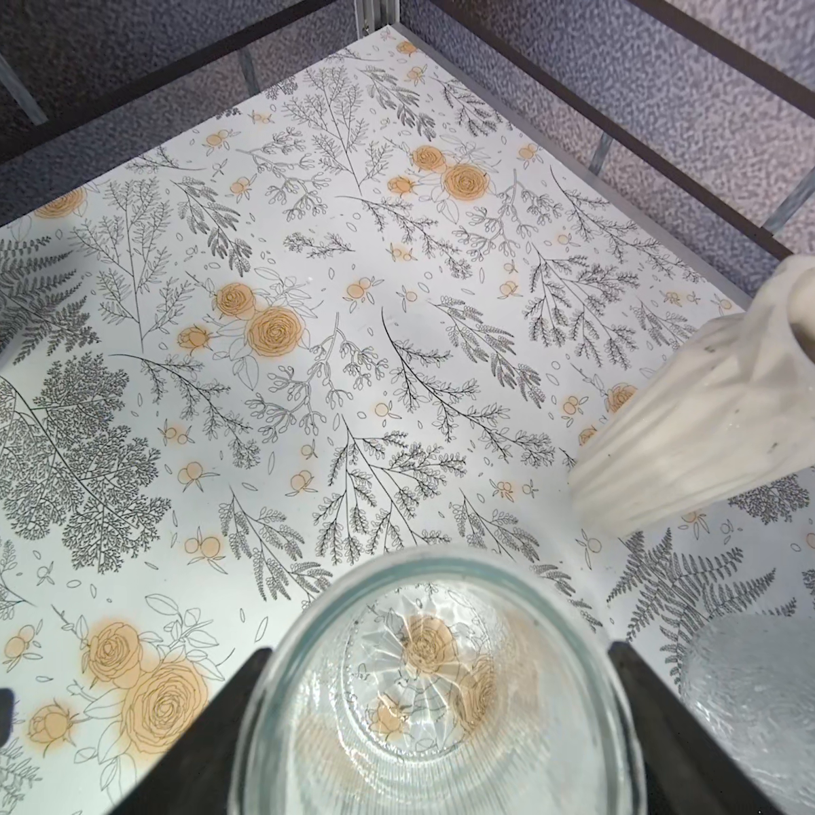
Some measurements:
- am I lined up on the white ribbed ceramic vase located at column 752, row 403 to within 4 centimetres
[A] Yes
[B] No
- [B]
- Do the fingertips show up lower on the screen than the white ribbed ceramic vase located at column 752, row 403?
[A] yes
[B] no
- [A]
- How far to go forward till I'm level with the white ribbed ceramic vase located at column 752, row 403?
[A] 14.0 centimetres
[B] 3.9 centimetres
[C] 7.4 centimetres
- [C]
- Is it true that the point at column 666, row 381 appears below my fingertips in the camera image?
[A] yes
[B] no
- [B]
